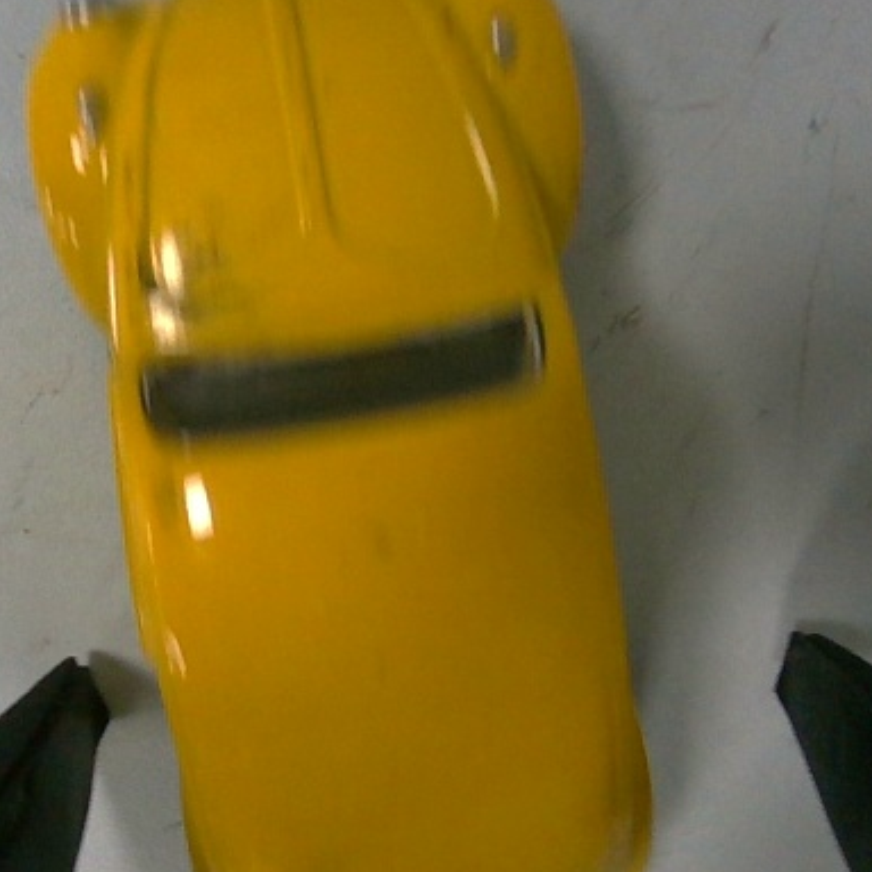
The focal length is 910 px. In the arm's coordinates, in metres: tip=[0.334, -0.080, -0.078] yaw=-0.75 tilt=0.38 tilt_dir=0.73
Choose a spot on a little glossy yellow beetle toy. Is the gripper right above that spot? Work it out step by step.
Little glossy yellow beetle toy: at (307, 160)
Going straight down, the gripper lands at: (396, 670)
Offset right in the picture: about -0.011 m
Offset up in the picture: about 0.050 m
Picture right, in the arm's axes = (cos(yaw), sin(yaw)) = (cos(-0.75), sin(-0.75)) = (0.732, -0.682)
Picture up, in the arm's axes = (-sin(yaw), cos(yaw)) = (0.682, 0.732)
Move = offset right * picture right + offset up * picture up = -0.011 * (0.732, -0.682) + 0.050 * (0.682, 0.732) = (0.026, 0.044) m
New position = tip + move = (0.334, -0.080) + (0.026, 0.044) = (0.360, -0.036) m
Distance to move = sqrt(0.026^2 + 0.044^2) = 0.051 m
Lined up (within 0.02 m)? 0.051 >= 0.02, so no
